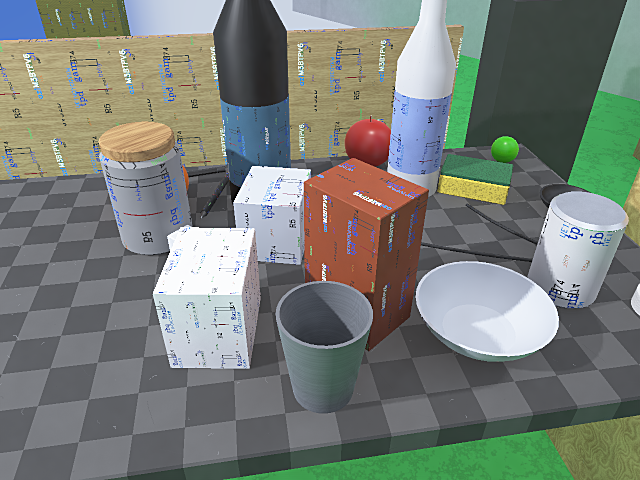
real length of the jar at (x=145, y=184) ... 15.9cm
required jaw opening for the jar at (x=145, y=184) ... 8.5cm
the bowl at (x=486, y=311) to the jar at (x=145, y=184) dist ... 40.0cm
further back: the box at (x=366, y=238) or the bowl at (x=486, y=311) ... the bowl
